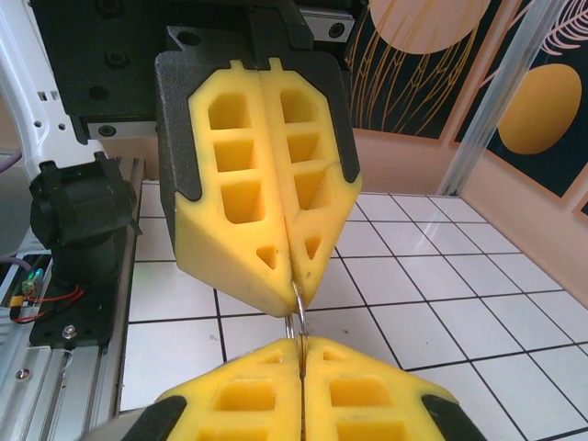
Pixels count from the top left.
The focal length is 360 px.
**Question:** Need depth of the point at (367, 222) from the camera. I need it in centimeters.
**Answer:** It's roughly 67.5 centimeters from the lens.

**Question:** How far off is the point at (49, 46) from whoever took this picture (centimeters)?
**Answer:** Around 9.3 centimeters.

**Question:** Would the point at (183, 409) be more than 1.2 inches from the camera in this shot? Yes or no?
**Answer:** Yes.

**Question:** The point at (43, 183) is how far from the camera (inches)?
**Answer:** 12.9 inches, roughly.

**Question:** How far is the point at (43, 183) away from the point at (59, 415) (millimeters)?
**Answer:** It comes to 203 millimeters.

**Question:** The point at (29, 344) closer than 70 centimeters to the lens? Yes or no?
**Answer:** Yes.

